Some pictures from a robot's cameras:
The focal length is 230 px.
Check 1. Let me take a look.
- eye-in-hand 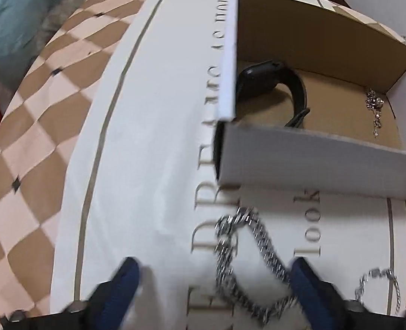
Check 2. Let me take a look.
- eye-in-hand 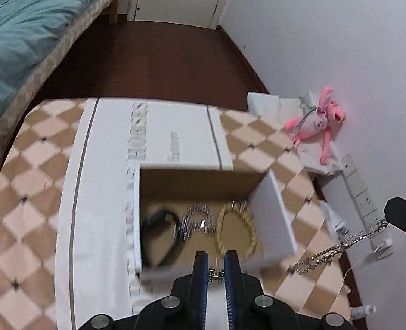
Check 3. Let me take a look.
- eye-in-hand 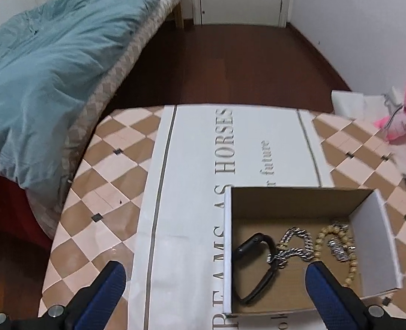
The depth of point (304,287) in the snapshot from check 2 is 281 mm.
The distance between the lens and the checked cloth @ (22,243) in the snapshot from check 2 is 218 mm.
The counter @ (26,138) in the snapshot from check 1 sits 164 mm from the camera.
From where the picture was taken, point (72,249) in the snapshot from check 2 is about 239 mm away.
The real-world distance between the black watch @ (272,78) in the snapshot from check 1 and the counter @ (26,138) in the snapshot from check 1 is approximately 212 mm.
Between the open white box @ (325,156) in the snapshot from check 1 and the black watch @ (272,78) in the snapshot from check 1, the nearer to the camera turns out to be the open white box.
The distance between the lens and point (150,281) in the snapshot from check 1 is 120 mm.
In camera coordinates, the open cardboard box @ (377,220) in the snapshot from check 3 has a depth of 197 mm.
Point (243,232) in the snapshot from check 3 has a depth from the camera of 260 mm.
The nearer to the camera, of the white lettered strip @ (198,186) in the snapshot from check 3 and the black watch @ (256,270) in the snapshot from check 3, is the black watch.
